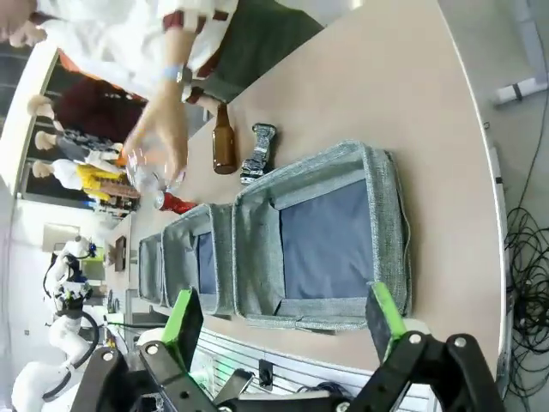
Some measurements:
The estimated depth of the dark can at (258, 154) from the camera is 0.60 metres.
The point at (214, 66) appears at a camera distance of 0.77 metres.
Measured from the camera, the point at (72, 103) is 1.77 metres away.
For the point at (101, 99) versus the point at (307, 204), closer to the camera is the point at (307, 204).
